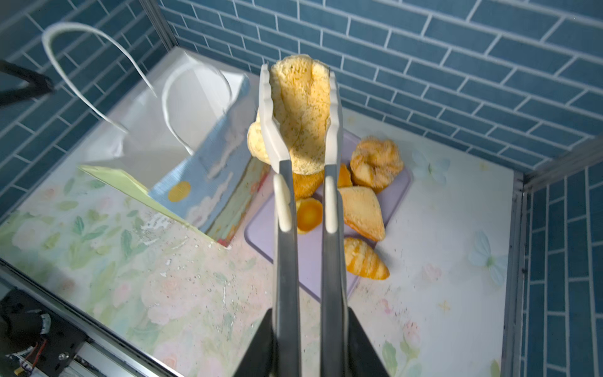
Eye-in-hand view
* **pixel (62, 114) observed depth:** 0.573 m.
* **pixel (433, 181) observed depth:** 0.564 m.
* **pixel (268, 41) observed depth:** 0.584 m.
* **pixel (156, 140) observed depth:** 0.340 m.
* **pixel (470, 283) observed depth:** 0.471 m.
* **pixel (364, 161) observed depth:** 0.483 m.
